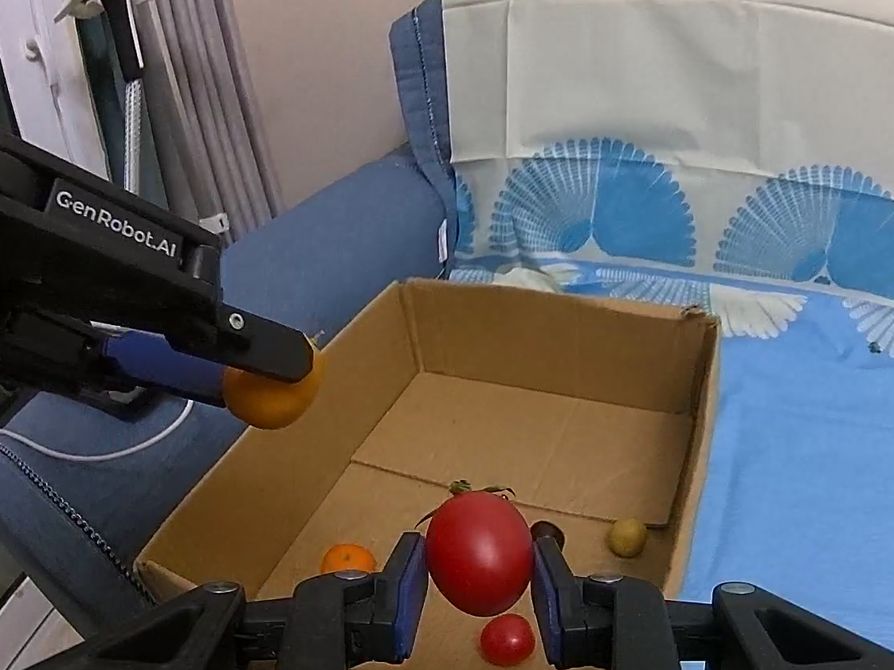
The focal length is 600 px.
- Drawing a vertical line through the yellow fruit at 257,401, how many of the red tomato at 479,552 and the yellow fruit at 257,401 lie strictly to its left in the picture: none or one?
A: none B: one
- A
- To crop the yellow fruit at 257,401 out of the photo while keeping the red tomato at 479,552, which edge should you trim from: bottom or top?
A: bottom B: top
- B
- If a radar at the camera scanned the scene, which of the orange at 347,555 or the yellow fruit at 257,401 would give the shorter echo delay?
A: the yellow fruit B: the orange
- A
